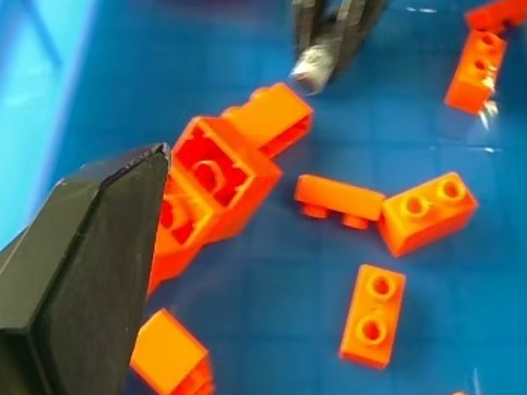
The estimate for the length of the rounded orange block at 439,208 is 3.4 centimetres.
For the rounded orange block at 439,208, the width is 1.9 centimetres.
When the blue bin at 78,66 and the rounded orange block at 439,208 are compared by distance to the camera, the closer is the rounded orange block.
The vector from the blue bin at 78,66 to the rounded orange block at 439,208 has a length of 15.3 centimetres.
